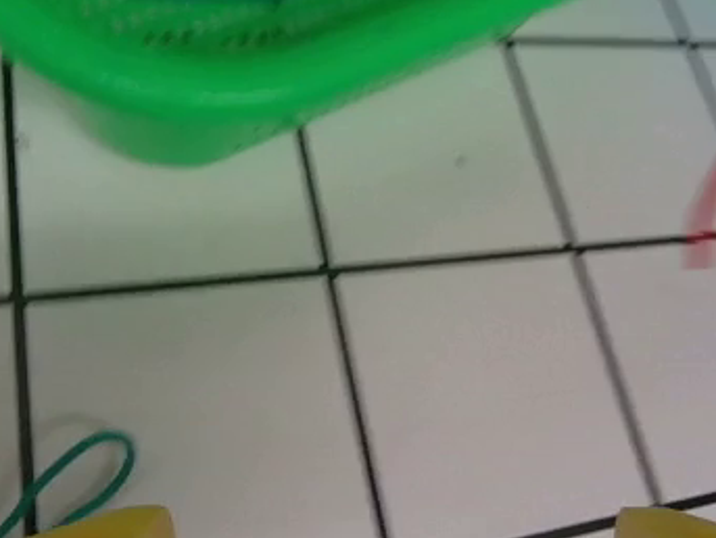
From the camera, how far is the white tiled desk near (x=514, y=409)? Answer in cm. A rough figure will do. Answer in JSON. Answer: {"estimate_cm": 28}
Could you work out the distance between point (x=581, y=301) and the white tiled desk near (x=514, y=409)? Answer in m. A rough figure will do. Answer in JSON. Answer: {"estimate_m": 0.05}
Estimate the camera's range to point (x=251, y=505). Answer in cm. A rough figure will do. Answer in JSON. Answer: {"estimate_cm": 25}
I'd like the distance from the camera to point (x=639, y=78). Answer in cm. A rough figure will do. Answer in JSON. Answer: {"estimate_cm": 37}
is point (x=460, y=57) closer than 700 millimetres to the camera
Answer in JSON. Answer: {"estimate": true}
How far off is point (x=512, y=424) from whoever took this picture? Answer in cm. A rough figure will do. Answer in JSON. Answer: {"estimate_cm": 28}
